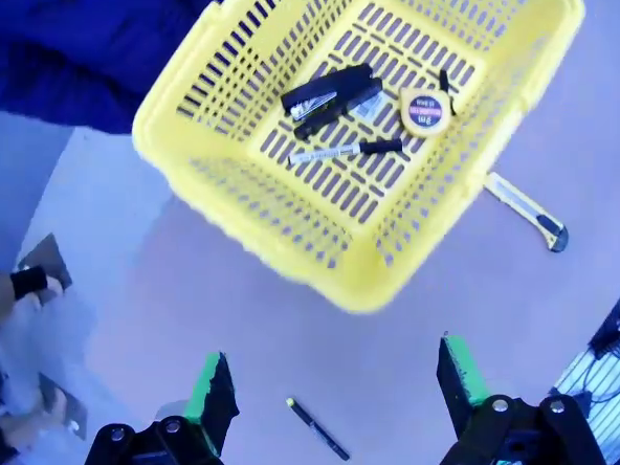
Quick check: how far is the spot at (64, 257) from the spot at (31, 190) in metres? 0.42
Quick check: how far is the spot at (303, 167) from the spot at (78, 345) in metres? 1.73
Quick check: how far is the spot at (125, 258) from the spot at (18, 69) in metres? 1.28
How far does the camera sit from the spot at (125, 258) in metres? 1.50
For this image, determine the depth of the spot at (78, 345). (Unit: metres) 1.59
